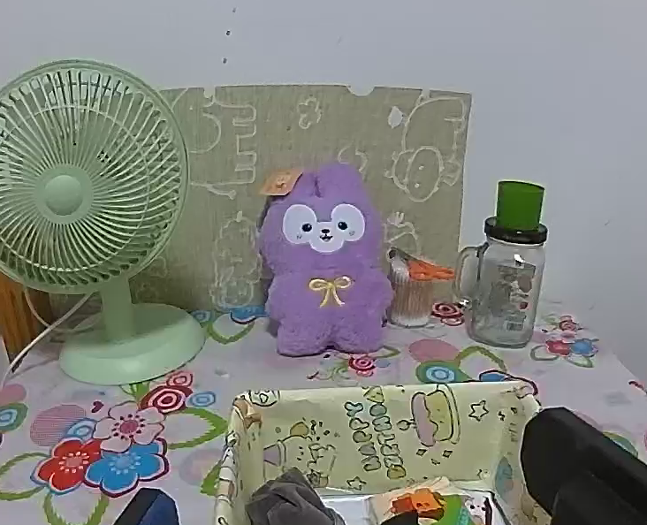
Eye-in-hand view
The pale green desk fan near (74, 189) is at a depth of 41.9cm.
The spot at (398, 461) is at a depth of 35.1cm.
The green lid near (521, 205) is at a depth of 55.9cm.
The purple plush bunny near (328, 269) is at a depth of 58.0cm.
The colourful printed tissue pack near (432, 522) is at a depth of 27.2cm.
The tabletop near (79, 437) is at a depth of 44.1cm.
